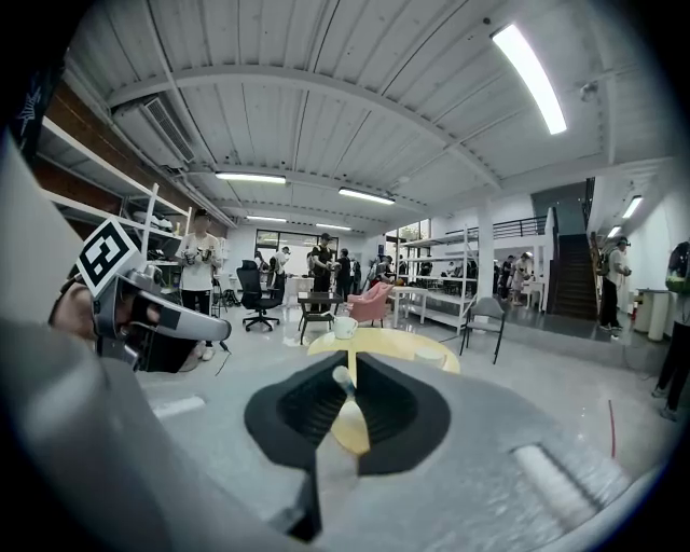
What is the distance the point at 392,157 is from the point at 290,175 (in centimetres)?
190.4

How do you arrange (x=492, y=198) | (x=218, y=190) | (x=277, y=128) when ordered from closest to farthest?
1. (x=277, y=128)
2. (x=492, y=198)
3. (x=218, y=190)

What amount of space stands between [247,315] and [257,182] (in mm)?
2974

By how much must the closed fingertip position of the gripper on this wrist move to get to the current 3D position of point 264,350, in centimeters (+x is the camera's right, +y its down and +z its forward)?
(-108.8, 97.3, 177.4)

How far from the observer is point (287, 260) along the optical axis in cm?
429.8

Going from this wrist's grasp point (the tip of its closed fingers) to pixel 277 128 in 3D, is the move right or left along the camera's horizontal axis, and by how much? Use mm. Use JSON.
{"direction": "left", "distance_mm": 976}

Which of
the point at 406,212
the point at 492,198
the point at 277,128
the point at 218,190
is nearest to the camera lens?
the point at 277,128

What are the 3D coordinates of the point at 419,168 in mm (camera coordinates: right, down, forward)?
(1262, -1838, 2471)

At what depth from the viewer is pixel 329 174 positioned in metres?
2.956

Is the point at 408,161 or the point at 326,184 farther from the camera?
the point at 326,184

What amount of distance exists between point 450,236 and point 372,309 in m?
2.215

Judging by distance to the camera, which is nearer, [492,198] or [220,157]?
[220,157]

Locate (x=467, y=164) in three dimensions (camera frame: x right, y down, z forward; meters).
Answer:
(1.801, -1.641, 1.881)

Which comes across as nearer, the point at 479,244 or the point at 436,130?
the point at 436,130

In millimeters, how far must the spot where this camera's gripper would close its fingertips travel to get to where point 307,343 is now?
2452

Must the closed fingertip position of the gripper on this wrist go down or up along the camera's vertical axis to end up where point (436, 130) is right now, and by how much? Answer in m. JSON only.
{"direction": "up", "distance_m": 1.825}

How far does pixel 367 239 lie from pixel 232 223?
4621 millimetres

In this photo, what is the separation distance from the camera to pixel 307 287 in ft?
13.862

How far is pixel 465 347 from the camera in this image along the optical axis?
2071 mm

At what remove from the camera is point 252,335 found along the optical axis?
224.1 cm

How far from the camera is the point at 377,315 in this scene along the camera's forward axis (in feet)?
8.695

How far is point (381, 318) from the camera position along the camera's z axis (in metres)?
2.683

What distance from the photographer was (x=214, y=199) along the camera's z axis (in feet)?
12.590

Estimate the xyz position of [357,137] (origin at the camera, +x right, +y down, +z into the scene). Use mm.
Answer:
(127, -1928, 1938)

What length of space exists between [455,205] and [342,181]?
8.606ft

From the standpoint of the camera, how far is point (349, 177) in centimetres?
303.3

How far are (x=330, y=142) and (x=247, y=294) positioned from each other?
2.781 meters
